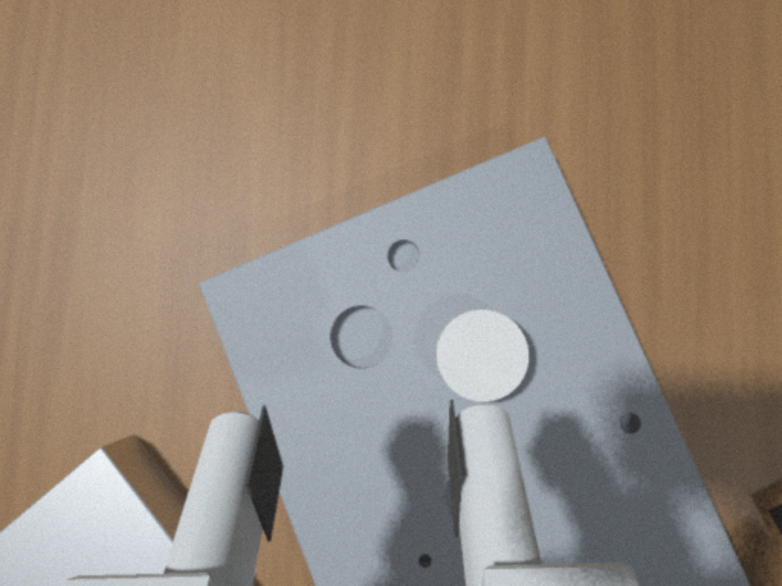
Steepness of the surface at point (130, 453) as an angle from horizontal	90 degrees
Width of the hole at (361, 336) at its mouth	2.3 cm
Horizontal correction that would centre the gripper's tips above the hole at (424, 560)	5.9 cm
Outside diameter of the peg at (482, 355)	3.0 cm
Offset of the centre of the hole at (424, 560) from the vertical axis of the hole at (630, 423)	8.5 cm
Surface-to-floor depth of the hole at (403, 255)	0.5 cm
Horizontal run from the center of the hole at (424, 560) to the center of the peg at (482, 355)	7.4 cm
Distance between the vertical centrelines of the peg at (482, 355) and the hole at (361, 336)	4.2 cm
